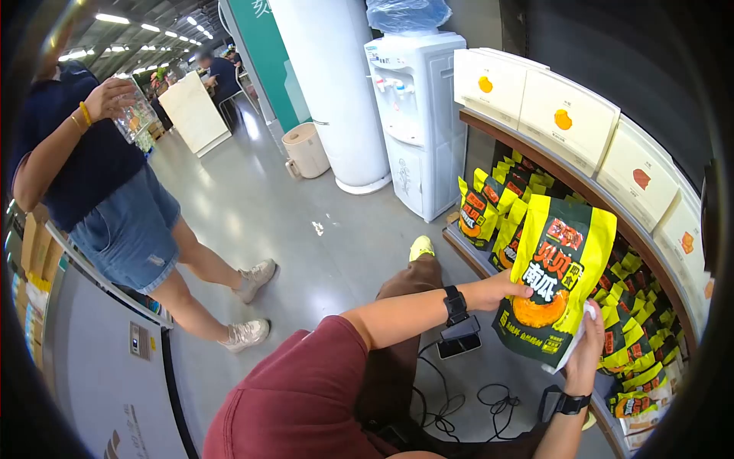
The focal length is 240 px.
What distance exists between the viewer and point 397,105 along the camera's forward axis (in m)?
0.792

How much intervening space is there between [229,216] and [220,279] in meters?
1.015

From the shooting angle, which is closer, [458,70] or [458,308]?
[458,308]

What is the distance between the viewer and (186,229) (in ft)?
2.254

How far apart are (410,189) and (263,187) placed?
1.220 metres

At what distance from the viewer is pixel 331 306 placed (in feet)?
3.047

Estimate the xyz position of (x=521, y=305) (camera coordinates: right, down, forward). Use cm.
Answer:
(25.9, 14.1, 30.0)

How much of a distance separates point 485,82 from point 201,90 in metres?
2.667

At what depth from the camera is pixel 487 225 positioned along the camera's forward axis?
696 millimetres

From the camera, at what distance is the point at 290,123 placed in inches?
58.80

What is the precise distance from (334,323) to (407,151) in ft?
2.340

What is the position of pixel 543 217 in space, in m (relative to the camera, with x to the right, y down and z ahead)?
(0.299, -0.003, 0.303)

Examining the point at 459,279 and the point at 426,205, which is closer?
the point at 459,279

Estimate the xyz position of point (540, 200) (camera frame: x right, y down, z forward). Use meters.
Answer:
(0.302, -0.032, 0.314)

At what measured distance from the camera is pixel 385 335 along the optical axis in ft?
1.150

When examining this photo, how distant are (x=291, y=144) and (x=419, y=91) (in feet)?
3.111

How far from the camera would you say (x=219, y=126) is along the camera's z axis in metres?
2.177

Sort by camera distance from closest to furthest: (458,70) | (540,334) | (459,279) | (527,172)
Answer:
(540,334)
(458,70)
(527,172)
(459,279)

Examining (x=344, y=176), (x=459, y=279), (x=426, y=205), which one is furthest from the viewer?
(x=344, y=176)

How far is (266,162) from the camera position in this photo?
196.2 centimetres

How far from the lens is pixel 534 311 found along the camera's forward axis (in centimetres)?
27.5

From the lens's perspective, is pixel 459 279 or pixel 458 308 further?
pixel 459 279

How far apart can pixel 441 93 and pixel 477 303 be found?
0.611 m
